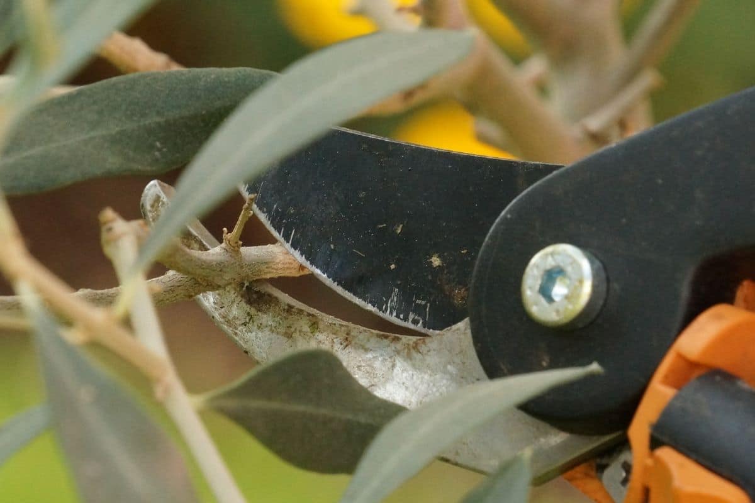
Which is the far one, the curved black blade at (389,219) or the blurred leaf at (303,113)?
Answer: curved black blade
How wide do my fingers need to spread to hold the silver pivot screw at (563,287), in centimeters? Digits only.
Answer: 1.1
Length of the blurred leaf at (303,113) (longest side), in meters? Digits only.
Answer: 0.039
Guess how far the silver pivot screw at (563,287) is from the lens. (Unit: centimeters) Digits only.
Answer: 17.5
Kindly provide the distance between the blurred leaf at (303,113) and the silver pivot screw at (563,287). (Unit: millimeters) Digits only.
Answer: 54
